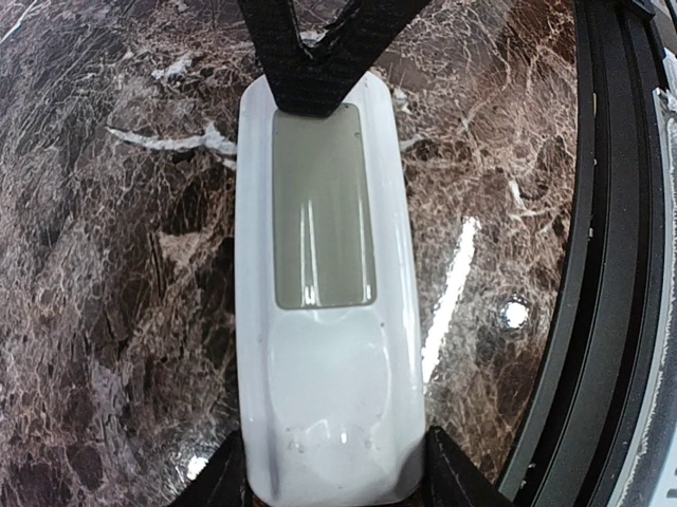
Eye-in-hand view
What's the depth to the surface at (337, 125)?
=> About 0.093m.
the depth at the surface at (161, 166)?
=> About 0.117m.
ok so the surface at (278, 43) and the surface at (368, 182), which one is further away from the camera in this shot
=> The surface at (368, 182).
